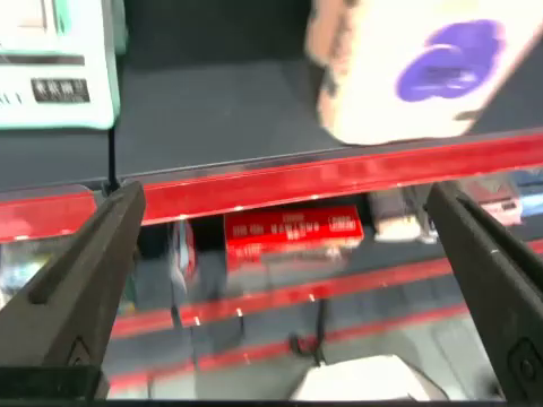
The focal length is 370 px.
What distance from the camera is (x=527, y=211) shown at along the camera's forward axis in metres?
0.858

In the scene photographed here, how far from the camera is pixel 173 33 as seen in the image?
1.364 feet

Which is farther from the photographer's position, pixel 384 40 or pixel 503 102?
pixel 503 102

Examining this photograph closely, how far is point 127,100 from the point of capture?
14.13 inches

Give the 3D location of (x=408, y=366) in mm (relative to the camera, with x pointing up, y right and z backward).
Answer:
(-434, 363, -979)

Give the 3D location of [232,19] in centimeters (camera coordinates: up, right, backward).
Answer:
(21.7, -4.6, -43.8)

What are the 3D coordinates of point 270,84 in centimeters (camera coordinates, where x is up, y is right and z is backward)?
(12.5, -0.1, -39.0)

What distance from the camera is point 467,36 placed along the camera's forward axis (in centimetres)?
27.9

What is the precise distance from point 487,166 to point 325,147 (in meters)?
0.184

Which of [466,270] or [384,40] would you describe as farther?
[384,40]

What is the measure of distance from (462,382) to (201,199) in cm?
123.8

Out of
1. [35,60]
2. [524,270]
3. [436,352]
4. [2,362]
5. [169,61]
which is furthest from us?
[436,352]

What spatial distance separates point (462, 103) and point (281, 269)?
1.494 ft

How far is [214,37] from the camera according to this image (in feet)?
1.376

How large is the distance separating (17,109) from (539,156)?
1.675 ft

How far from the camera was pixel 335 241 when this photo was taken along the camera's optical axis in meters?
0.640

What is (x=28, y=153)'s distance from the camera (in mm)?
309

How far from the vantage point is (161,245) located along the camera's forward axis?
0.704 m

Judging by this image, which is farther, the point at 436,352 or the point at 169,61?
the point at 436,352

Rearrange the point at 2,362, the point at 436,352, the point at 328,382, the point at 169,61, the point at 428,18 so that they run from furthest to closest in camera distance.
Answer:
the point at 436,352 → the point at 328,382 → the point at 169,61 → the point at 428,18 → the point at 2,362

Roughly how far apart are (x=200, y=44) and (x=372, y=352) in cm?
107.1

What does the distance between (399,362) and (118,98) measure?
0.946m

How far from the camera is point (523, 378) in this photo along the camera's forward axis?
0.083 m
